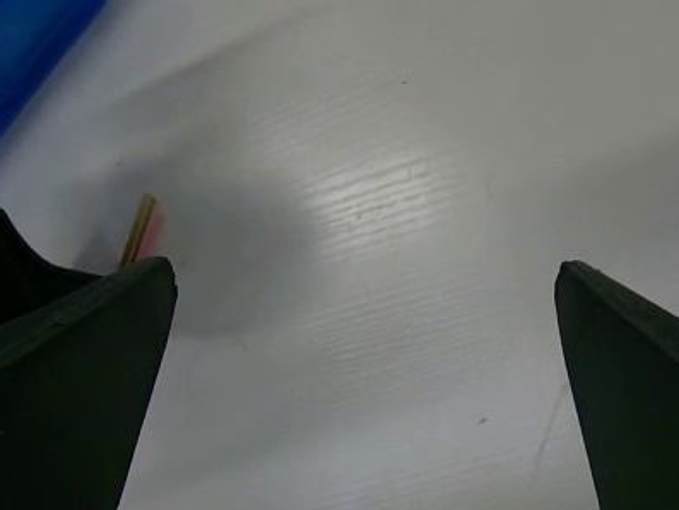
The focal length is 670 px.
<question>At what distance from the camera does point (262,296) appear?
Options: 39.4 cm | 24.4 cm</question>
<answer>39.4 cm</answer>
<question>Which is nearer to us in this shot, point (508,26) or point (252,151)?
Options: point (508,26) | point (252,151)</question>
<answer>point (508,26)</answer>
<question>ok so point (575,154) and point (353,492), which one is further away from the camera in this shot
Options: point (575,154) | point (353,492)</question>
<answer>point (353,492)</answer>
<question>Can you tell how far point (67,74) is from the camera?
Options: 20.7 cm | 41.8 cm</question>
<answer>41.8 cm</answer>
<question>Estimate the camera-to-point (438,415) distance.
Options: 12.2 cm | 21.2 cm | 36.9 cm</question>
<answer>36.9 cm</answer>
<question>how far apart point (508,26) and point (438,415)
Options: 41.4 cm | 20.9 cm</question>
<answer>20.9 cm</answer>
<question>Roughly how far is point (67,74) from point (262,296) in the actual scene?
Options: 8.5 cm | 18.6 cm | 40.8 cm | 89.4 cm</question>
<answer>18.6 cm</answer>
